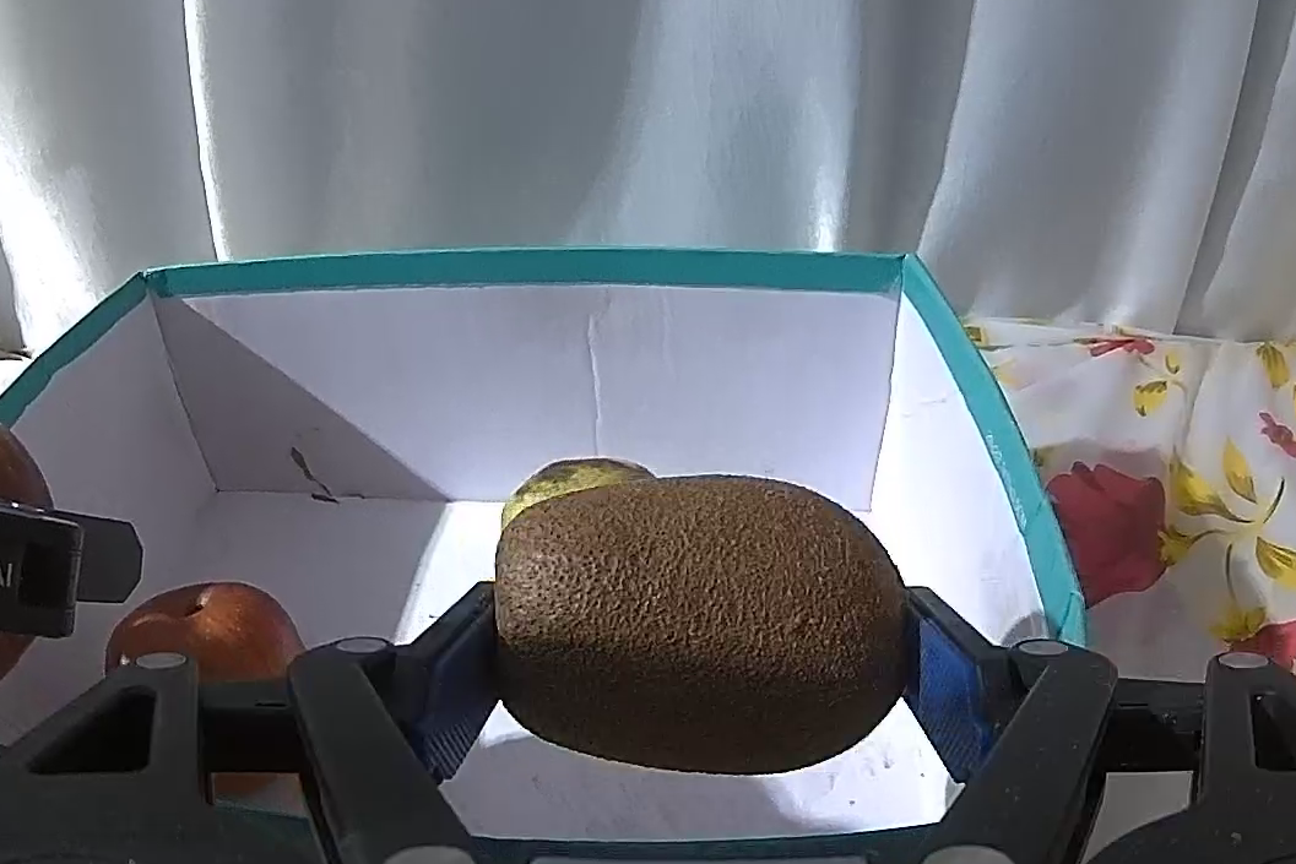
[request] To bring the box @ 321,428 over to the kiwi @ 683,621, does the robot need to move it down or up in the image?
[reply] down
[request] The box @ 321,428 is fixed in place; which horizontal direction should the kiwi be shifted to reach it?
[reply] left
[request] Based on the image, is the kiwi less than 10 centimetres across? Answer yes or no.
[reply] yes
